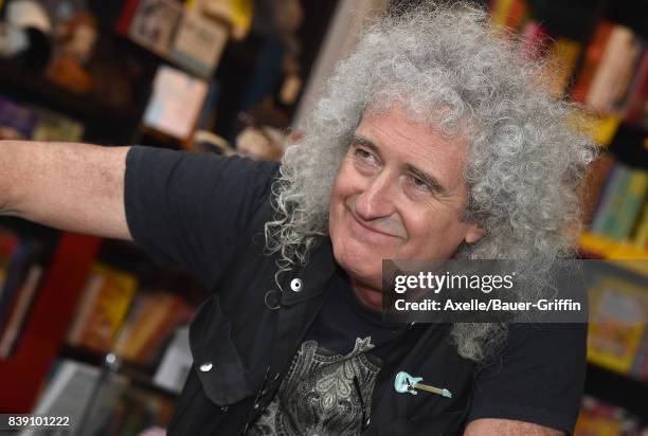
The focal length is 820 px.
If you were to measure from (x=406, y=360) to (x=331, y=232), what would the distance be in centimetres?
28

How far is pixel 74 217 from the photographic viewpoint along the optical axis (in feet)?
4.75

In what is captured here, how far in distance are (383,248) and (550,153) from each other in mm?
375

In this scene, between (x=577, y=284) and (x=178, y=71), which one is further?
(x=178, y=71)

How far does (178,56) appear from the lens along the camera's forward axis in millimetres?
2881

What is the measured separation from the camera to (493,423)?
1.41 meters

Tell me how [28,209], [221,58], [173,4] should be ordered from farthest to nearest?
[221,58] → [173,4] → [28,209]

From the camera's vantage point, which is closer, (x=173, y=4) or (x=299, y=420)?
(x=299, y=420)

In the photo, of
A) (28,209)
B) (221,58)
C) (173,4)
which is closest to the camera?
(28,209)

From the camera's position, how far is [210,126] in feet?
10.3

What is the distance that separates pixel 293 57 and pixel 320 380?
212 centimetres

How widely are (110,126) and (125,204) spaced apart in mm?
1387

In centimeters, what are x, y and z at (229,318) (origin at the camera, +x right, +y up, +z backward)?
(-18, -19, -157)

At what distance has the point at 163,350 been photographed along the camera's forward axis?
295 centimetres

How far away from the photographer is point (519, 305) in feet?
5.02

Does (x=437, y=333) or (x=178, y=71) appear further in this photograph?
(x=178, y=71)

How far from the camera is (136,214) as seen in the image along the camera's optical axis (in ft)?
4.84

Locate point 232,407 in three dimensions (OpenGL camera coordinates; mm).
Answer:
(-169, -352, -1518)

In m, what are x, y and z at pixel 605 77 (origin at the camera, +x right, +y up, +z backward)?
(1.05, 0.52, -3.07)

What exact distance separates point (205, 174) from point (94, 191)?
0.67ft

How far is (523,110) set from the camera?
150cm

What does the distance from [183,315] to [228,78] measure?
38.9 inches

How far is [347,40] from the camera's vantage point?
2.26m
